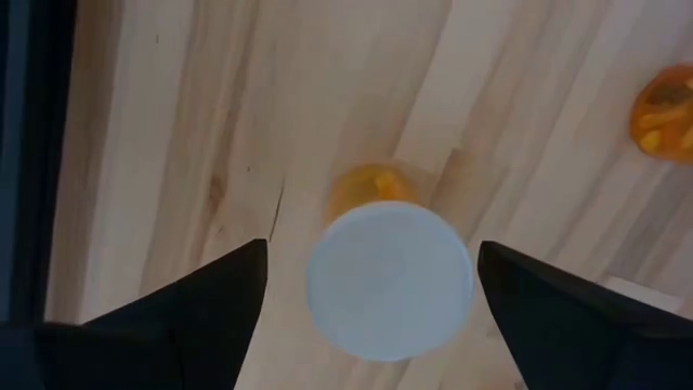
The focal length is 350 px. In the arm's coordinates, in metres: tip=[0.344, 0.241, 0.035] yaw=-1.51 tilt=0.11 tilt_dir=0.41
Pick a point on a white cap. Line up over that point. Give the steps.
White cap: pixel (391, 274)
Where the gripper would land: (381, 259)
Offset right in the image ≈ 0.002 m
Offset up in the image ≈ 0.006 m, after correcting for the viewing angle (in raw pixels, the point is below the landing spot)
Image right, in the arm's axes = (cos(yaw), sin(yaw)) = (cos(-1.51), sin(-1.51)) = (0.061, -0.998)
Image up, in the arm's axes = (-sin(yaw), cos(yaw)) = (0.998, 0.061)
Move = offset right * image right + offset up * image up = 0.002 * (0.061, -0.998) + 0.006 * (0.998, 0.061) = (0.006, -0.002) m
Goal = tip + move = (0.344, 0.241) + (0.006, -0.002) = (0.350, 0.239) m
Length of the move = sqrt(0.006^2 + (-0.002)^2) = 0.006 m
Lined up already (within 0.02 m)? 0.006 < 0.02, so yes
